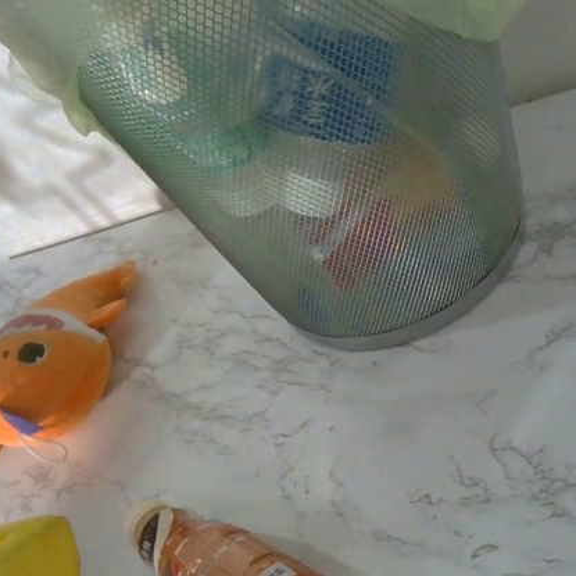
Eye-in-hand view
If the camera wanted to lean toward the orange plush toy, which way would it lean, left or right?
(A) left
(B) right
(A) left
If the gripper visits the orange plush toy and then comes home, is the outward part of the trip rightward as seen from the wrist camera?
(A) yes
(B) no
(B) no
